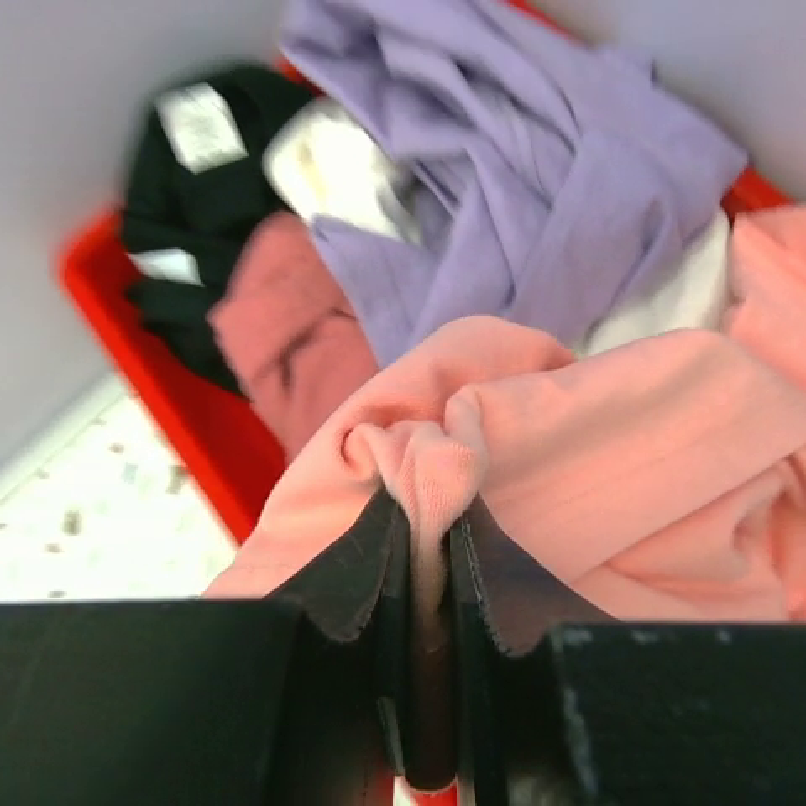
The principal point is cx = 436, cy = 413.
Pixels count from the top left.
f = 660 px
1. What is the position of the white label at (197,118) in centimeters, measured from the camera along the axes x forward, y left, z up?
(32.6, 11.9, 14.7)
